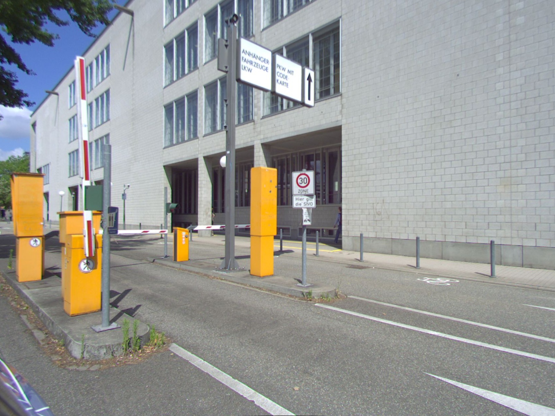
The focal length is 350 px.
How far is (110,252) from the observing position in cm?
1175

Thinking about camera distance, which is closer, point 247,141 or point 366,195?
point 366,195

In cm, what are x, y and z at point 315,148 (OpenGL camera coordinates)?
(201, 306, -1831)

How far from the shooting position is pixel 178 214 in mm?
28232

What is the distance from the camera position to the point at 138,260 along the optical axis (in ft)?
32.5

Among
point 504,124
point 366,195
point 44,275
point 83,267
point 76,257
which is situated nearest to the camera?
point 44,275

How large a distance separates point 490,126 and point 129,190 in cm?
2697

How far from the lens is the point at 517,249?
905 centimetres

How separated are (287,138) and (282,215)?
4771 mm

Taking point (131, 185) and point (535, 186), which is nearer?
point (535, 186)

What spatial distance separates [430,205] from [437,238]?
1.01 meters

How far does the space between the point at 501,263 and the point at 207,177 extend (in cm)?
1603

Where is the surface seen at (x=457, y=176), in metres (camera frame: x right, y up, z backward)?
(5.37, 0.91, -10.12)

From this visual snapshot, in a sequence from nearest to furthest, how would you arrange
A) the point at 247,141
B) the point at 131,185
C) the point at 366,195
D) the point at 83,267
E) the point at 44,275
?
the point at 44,275, the point at 83,267, the point at 366,195, the point at 247,141, the point at 131,185

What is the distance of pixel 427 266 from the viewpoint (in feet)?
29.1

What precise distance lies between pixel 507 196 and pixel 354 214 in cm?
497

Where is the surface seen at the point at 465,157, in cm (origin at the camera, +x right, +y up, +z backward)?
(554, 143, -998)

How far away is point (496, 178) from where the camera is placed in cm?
940

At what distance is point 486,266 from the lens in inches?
345

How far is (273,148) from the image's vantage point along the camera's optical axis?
733 inches

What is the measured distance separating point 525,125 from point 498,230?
2800 mm

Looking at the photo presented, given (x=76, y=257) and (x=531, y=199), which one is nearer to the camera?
(x=531, y=199)

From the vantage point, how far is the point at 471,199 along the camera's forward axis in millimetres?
9843
